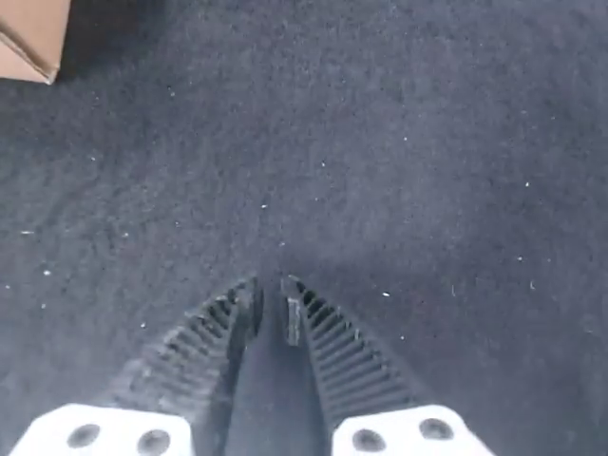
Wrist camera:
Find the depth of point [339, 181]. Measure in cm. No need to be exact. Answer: 15 centimeters
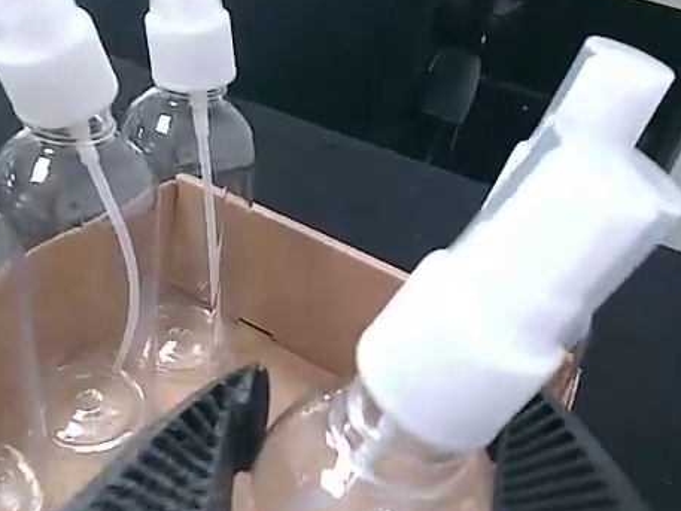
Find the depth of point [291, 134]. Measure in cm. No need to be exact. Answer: 38 centimeters
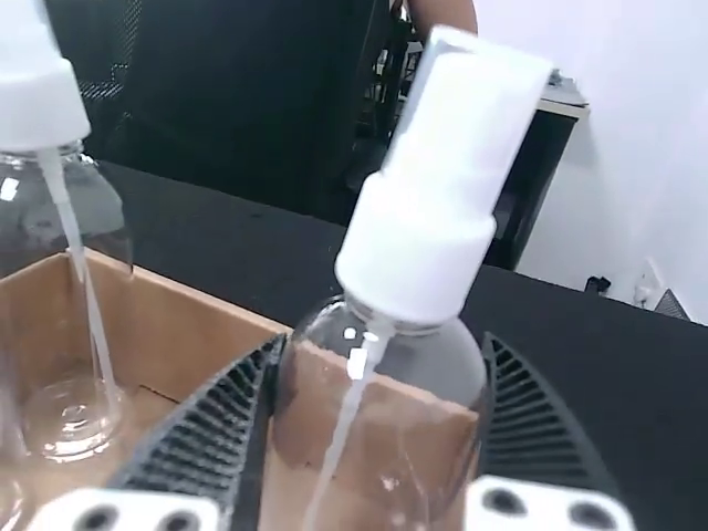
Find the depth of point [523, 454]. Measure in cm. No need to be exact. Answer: 9 centimeters
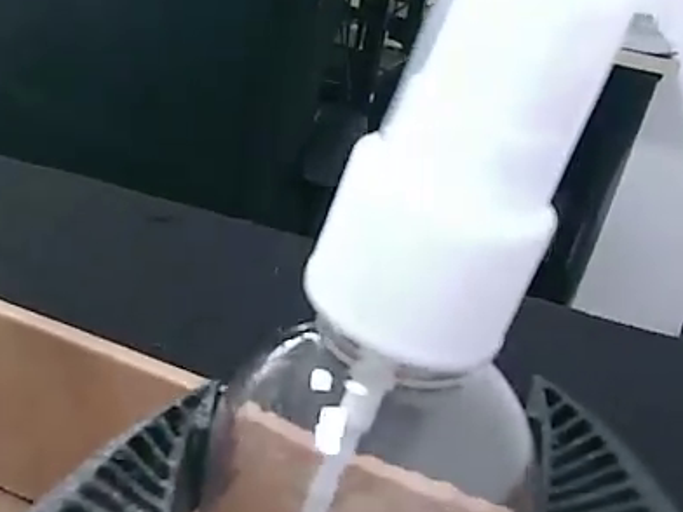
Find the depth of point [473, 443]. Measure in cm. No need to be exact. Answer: 10 centimeters
